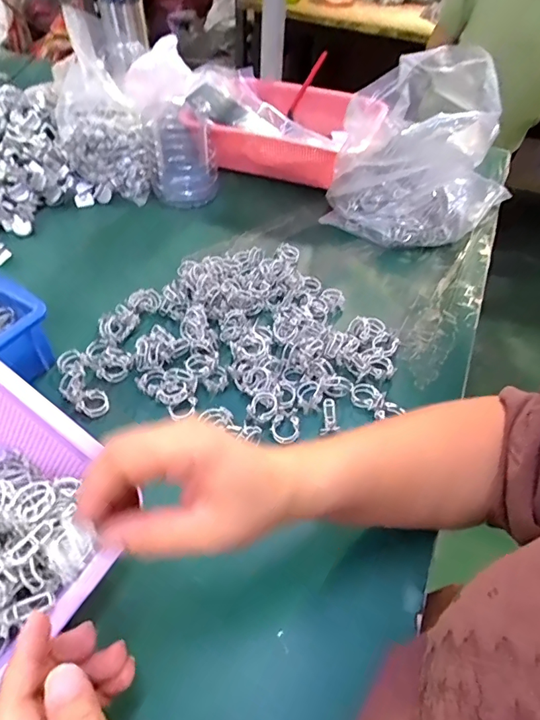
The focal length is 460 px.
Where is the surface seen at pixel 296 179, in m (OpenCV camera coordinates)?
(0.041, -0.283, 0.721)

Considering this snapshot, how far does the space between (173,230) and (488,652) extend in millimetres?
602

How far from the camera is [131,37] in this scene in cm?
78.8

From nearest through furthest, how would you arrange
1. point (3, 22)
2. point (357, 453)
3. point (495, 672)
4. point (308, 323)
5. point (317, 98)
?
1. point (495, 672)
2. point (357, 453)
3. point (308, 323)
4. point (317, 98)
5. point (3, 22)

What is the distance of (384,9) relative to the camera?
1.499 m

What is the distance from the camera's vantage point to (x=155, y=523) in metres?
0.226

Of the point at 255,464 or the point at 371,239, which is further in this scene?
the point at 371,239

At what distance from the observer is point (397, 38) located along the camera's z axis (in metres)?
1.383

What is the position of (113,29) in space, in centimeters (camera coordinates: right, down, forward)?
(-26.6, -56.1, 78.0)

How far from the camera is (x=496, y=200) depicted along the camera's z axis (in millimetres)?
723

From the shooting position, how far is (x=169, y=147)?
656 mm

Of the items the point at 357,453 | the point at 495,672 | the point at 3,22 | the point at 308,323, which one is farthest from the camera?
the point at 3,22

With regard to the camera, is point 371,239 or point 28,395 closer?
point 28,395

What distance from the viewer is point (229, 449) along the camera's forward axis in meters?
0.238

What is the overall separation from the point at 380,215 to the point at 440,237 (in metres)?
0.093

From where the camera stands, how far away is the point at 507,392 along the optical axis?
1.134ft

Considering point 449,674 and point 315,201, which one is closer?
point 449,674

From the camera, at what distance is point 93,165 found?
667 millimetres

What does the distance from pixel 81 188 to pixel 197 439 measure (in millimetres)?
598

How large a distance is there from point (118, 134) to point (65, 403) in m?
0.427

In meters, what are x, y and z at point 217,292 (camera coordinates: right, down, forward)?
(-0.059, -0.076, 0.514)

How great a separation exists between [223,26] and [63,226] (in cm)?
154.7

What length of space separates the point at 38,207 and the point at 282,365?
1.520 feet
